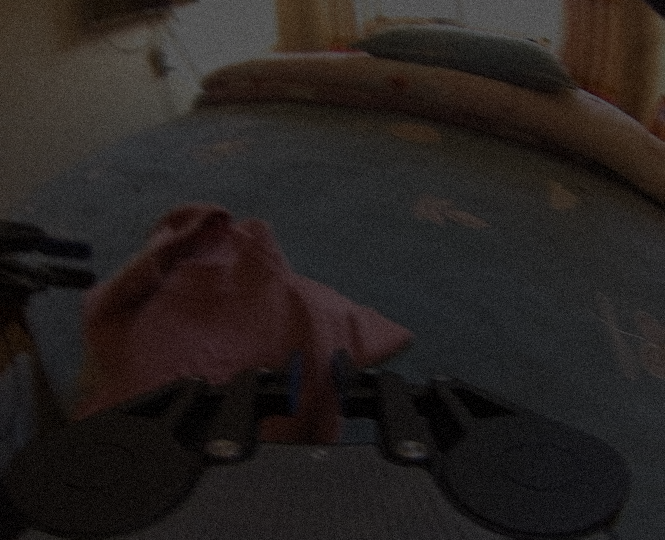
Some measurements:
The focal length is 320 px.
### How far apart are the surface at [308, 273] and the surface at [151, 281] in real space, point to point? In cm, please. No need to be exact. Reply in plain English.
Close to 21 centimetres.

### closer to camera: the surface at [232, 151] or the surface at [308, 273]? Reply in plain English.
Looks like the surface at [308, 273].

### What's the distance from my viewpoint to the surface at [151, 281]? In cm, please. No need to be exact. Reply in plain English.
Somewhere near 16 centimetres.

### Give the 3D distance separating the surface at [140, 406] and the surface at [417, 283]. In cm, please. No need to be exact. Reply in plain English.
Somewhere around 31 centimetres.

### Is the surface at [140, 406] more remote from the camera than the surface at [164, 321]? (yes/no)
No.

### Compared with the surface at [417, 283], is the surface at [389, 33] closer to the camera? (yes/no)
No.

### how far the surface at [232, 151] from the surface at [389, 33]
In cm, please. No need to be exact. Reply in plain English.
I'd say 66 centimetres.

